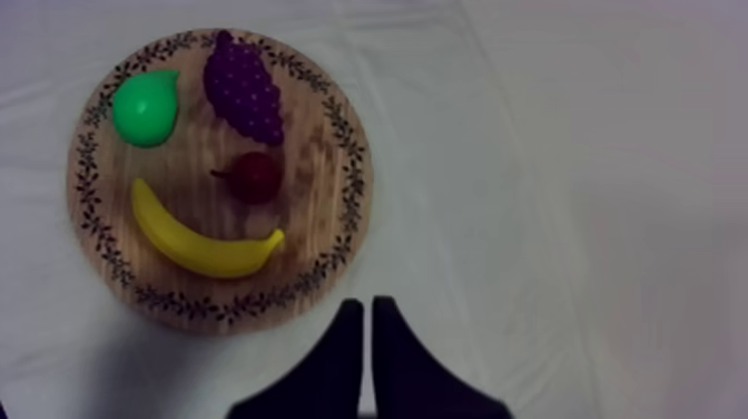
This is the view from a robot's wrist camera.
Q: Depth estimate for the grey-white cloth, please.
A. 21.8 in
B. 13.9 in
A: A
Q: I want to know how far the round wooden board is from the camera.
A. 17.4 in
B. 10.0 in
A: A
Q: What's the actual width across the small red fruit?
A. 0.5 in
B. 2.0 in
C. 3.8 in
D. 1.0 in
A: B
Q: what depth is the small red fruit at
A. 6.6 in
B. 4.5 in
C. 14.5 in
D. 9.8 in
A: C
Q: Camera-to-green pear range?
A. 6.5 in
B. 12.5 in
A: B
